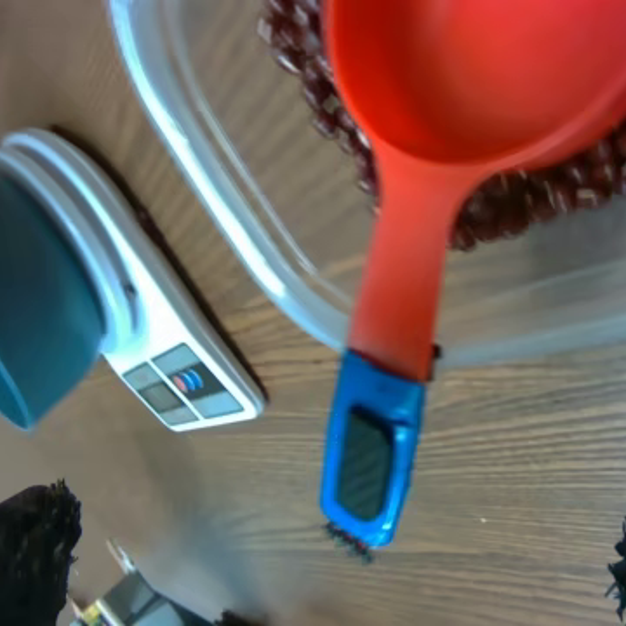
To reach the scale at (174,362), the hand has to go left.
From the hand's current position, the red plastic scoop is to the right.
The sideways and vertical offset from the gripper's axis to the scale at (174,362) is 11.6 cm left and 10.6 cm down.
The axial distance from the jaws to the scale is 23.6 cm.
